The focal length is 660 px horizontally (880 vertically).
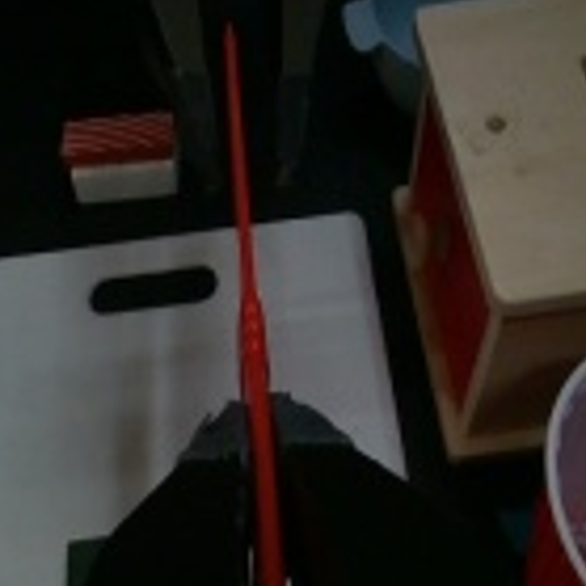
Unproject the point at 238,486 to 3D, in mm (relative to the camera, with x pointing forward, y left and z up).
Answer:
(100, 8, -22)

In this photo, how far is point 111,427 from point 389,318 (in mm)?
175

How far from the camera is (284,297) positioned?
1.372 feet

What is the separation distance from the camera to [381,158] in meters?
0.48

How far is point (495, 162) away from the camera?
32.3cm

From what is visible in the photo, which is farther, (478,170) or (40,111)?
(40,111)

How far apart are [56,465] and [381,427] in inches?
7.29

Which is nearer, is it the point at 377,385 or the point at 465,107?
the point at 465,107

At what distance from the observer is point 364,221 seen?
1.473 feet

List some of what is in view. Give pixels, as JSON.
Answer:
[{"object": "knife", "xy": [246, 280]}]

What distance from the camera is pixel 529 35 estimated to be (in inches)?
14.37

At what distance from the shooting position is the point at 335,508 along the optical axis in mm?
93

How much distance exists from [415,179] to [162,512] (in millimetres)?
346

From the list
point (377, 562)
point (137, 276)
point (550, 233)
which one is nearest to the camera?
point (377, 562)

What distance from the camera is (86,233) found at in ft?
1.46

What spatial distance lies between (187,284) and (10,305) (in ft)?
0.38

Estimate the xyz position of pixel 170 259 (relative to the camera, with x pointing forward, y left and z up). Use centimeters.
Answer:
(43.3, 8.1, 1.6)

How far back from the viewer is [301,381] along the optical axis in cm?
38.9
